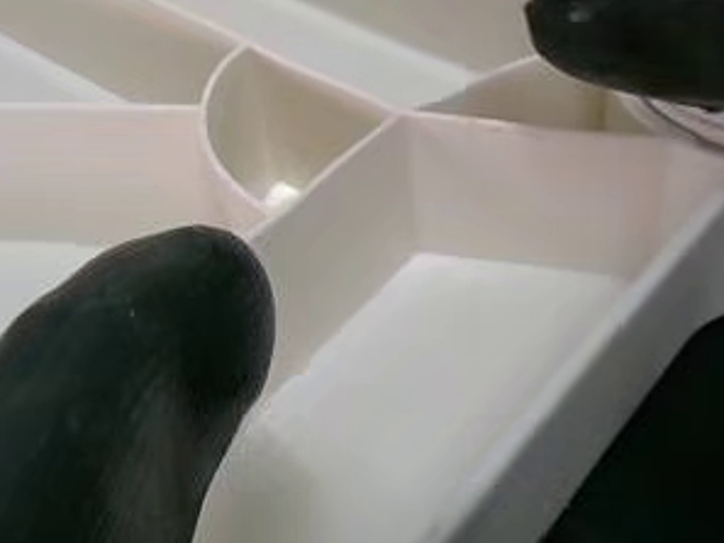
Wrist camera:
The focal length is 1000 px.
Need to know the nearer one: the surface at (678,115) or the surface at (586,222).

the surface at (678,115)

From the camera, how far is the surface at (544,132)?

150 millimetres

How far back from the lens is the surface at (647,429)?

146 millimetres

Need depth of the surface at (220,137) from the camera.

169 millimetres

Say whether the surface at (505,356) is located less than 110 millimetres from the camera that shot this. Return a boolean.

false

Depth reading at the surface at (362,317)?

157 millimetres

Please give distance of the surface at (544,132) from the surface at (220,137).

55 millimetres

